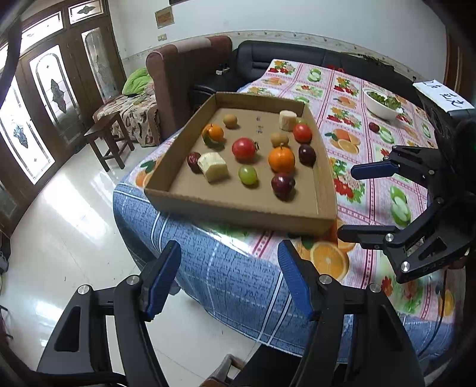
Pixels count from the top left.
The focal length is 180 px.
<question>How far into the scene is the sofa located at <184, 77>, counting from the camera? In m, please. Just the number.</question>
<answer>1.215</answer>
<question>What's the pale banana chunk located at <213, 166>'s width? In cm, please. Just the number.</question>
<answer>3.1</answer>
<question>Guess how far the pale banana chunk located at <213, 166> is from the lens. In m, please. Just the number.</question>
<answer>0.221</answer>
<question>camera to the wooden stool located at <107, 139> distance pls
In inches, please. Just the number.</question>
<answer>51.6</answer>
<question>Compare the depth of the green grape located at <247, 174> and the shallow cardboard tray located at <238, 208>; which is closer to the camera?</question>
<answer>shallow cardboard tray</answer>
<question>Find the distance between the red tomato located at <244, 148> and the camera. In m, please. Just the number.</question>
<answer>0.243</answer>
